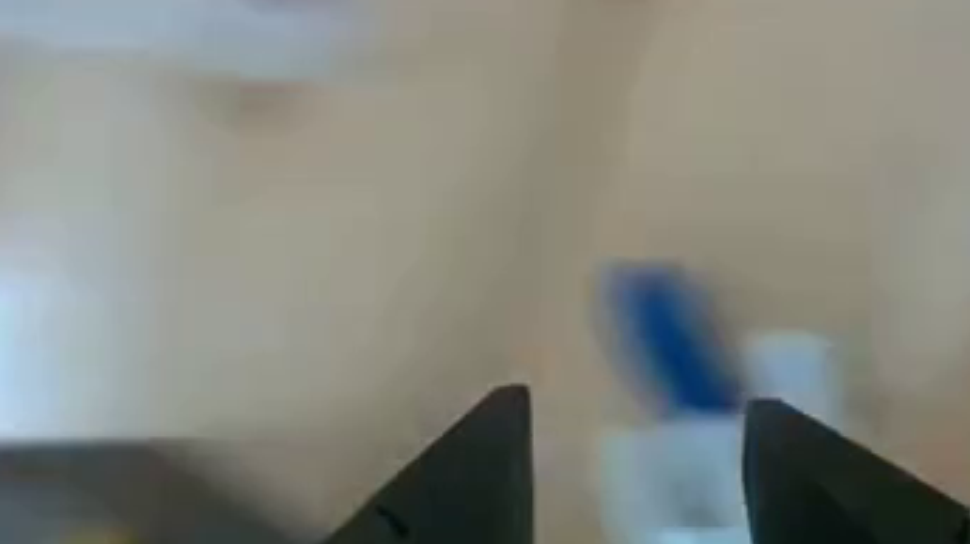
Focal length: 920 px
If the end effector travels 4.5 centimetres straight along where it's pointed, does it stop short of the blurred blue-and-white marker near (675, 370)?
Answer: Yes
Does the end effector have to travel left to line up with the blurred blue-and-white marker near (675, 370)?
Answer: No
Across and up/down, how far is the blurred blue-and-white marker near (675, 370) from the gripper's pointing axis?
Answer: Right by 1.6 centimetres / down by 4.0 centimetres
